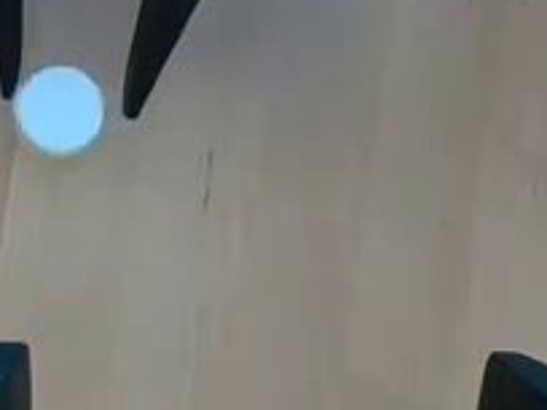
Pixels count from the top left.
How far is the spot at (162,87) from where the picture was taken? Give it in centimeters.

The camera is 33.9 centimeters from the spot at (162,87).

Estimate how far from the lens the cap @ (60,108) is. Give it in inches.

Approximately 10.5 inches.

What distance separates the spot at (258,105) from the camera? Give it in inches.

13.8 inches.

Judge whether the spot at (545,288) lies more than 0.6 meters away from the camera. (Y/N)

N.

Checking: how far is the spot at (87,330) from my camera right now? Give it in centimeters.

The spot at (87,330) sits about 32.0 centimeters away.

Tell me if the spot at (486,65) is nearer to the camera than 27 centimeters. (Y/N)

N.

